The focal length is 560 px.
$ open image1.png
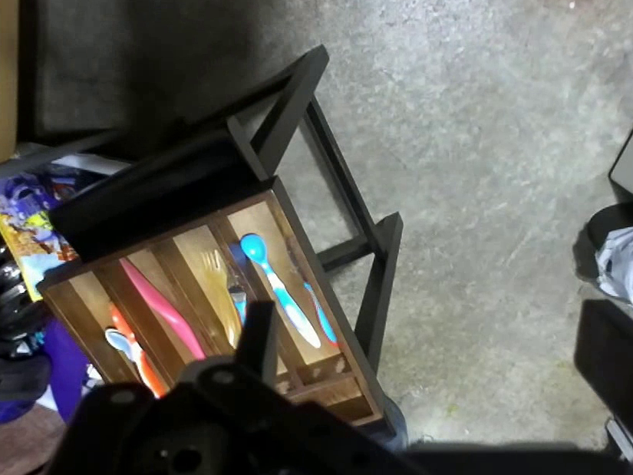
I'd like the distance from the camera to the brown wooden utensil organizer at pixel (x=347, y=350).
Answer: 0.64 m
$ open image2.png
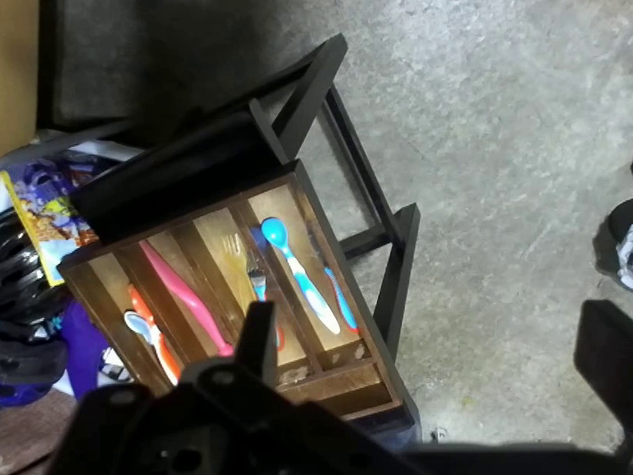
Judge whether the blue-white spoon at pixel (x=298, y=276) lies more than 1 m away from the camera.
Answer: No
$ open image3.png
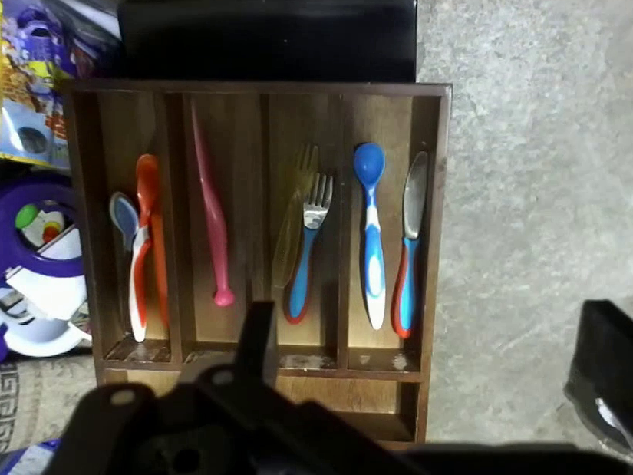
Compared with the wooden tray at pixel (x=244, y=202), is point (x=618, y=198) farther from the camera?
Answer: Yes
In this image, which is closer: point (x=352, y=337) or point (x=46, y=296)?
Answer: Point (x=352, y=337)
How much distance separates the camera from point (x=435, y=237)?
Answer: 0.45 m
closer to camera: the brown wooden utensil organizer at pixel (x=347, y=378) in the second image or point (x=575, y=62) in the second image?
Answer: The brown wooden utensil organizer at pixel (x=347, y=378) in the second image
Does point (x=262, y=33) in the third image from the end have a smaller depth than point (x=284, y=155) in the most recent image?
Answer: No
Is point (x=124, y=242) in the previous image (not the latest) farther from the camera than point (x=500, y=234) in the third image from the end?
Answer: No
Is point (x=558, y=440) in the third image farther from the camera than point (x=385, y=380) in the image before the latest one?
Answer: Yes
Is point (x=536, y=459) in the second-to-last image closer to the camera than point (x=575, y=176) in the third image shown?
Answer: Yes
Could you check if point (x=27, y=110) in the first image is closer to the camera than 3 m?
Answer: Yes
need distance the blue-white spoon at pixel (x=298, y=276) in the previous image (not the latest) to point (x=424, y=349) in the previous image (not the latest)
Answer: 0.93 m
